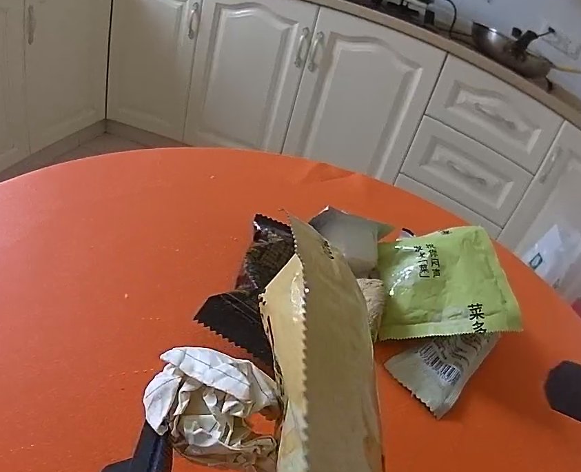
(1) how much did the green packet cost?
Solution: can't tell from the photo
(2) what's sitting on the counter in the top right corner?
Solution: a metal pan
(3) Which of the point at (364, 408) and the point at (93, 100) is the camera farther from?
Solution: the point at (93, 100)
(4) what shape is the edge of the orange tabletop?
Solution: curved, like a round table
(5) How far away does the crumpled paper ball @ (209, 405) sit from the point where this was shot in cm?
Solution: Approximately 9.5 centimetres.
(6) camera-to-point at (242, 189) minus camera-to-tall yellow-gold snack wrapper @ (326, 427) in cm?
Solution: About 27.2 centimetres.
